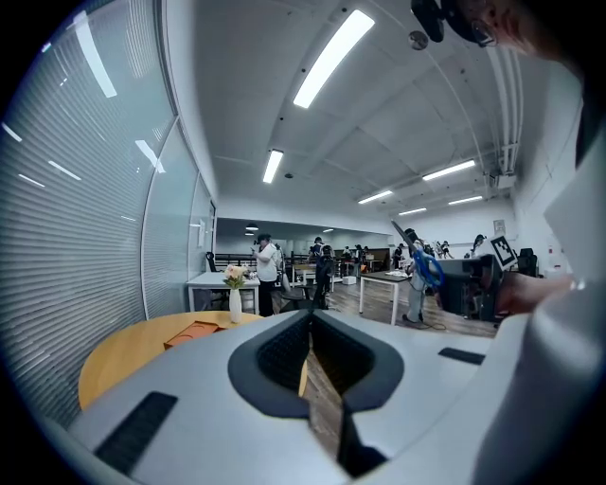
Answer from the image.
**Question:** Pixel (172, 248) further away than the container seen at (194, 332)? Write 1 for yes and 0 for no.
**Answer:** 1

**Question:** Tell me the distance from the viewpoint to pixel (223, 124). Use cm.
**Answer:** It's 210.5 cm away.

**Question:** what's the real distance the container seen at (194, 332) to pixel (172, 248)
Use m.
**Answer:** Around 1.220 m, point to point.

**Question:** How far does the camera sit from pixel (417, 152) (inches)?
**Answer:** 112.1 in, roughly.

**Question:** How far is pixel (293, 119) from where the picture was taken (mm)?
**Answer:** 2369 mm or so.

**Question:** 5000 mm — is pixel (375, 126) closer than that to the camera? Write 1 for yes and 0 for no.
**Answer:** 1

